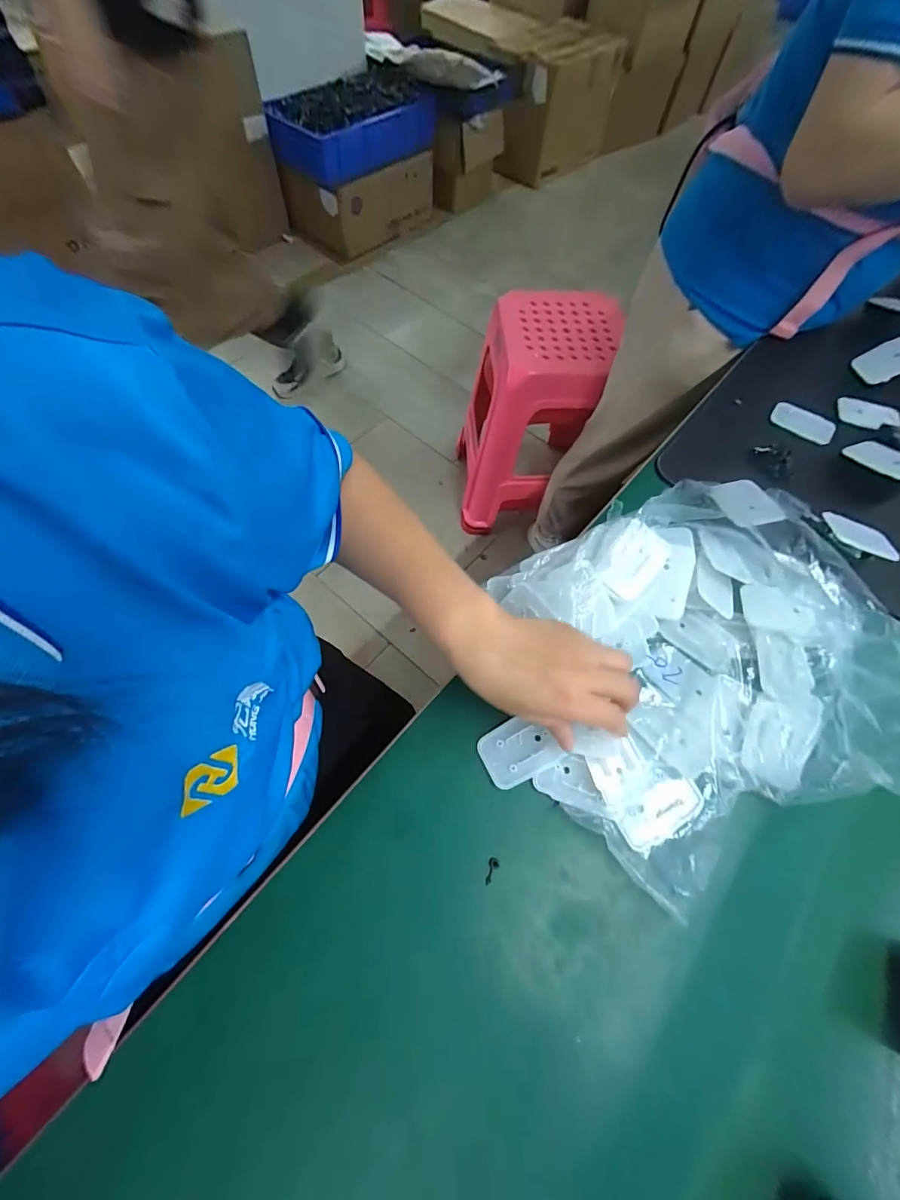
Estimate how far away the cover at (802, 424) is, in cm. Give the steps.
Opposite edges: (772, 410), (833, 437)
True size ≈ 8.0 cm
Apparent size = √((833 − 772)² + (437 − 410)²) = 67 px
Focal length ≈ 420 px
Depth = focal length × true size ÷ apparent size = 420 × 8.0 ÷ 67 = 50.1 cm
